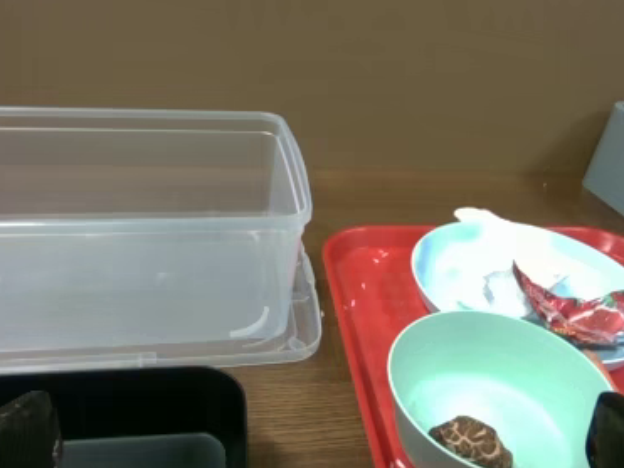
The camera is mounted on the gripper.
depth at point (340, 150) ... 24.3in.
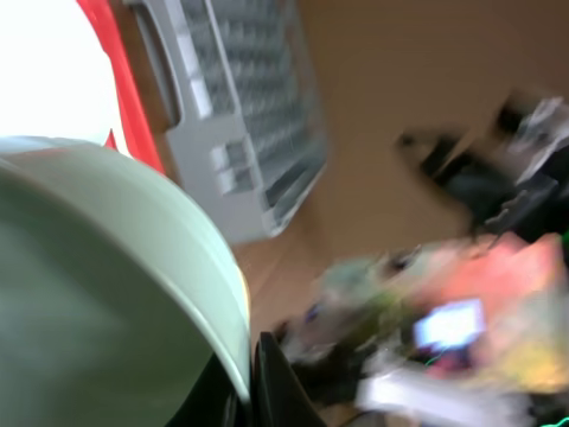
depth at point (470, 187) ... 15.6in.
